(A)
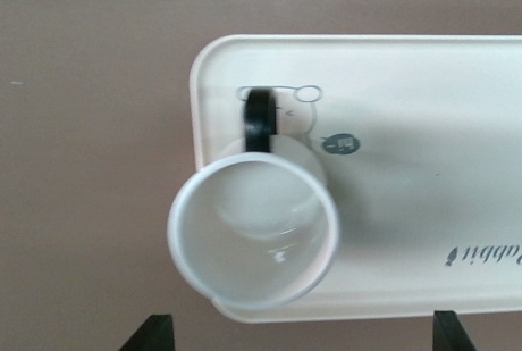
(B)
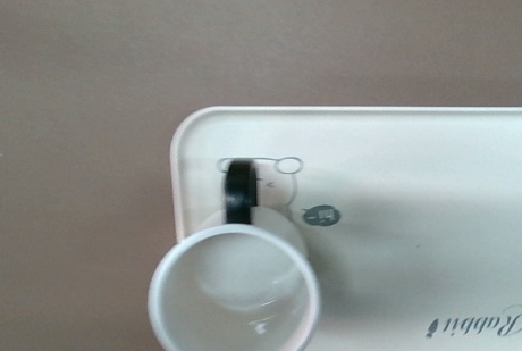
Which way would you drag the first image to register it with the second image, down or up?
down
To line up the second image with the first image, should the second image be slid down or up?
up
